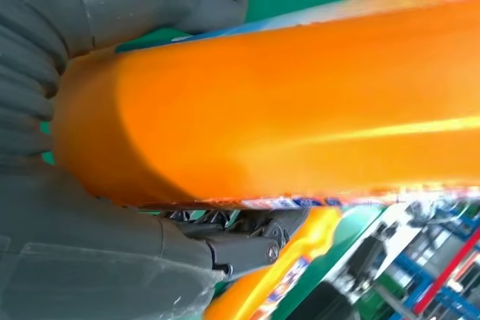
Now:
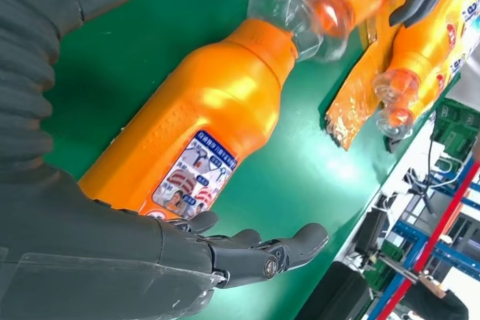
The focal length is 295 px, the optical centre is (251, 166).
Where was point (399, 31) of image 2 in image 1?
hidden
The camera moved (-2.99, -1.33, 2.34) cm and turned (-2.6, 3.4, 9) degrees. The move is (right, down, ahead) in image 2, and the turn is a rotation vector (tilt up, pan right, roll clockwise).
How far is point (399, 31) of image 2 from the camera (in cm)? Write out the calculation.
In image 1: hidden, so can't triangulate
Depth by eye ≈ 40.4 cm
